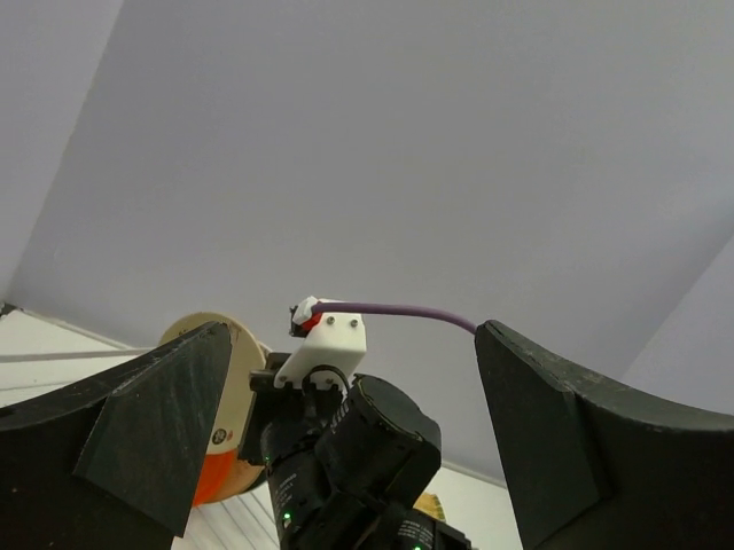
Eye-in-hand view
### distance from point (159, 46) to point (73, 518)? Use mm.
about 714 mm

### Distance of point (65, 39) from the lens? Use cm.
about 50.5 cm

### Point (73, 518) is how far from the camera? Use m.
about 0.072 m

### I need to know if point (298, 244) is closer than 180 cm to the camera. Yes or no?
yes

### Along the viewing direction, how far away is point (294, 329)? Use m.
about 0.332 m

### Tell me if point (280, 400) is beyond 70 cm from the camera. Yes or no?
no

